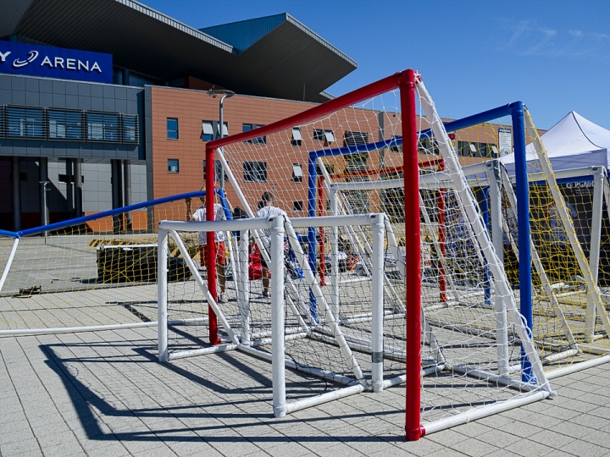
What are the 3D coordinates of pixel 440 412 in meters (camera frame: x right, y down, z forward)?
(0.97, 1.32, 3.80)

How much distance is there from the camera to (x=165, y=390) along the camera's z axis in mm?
4570

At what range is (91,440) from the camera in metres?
3.54

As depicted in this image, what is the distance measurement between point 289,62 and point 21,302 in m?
37.6

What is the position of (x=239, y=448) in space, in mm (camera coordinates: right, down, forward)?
(-404, 1363, 3351)

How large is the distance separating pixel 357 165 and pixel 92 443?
16.5 ft

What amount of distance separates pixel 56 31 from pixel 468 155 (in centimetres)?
3622

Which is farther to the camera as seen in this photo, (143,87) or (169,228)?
(143,87)

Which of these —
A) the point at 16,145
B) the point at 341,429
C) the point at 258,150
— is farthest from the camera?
the point at 16,145

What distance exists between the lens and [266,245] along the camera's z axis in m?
5.50

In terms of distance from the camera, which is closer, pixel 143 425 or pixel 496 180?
pixel 143 425

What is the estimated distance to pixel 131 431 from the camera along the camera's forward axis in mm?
3674

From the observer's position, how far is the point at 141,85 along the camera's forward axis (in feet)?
140

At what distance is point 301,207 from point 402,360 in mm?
3641

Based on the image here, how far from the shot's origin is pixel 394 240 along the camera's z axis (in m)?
4.67

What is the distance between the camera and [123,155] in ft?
118

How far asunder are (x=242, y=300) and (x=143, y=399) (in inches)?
64.6

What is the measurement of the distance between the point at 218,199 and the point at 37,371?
299 cm

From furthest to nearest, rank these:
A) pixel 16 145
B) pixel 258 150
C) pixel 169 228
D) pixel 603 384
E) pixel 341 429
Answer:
pixel 16 145 > pixel 258 150 > pixel 169 228 > pixel 603 384 > pixel 341 429

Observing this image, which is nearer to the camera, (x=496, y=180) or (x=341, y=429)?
(x=341, y=429)

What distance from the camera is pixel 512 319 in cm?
387

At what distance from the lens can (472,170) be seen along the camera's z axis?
505 cm

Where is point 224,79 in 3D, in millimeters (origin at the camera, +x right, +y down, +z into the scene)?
(-6548, -12305, 44546)
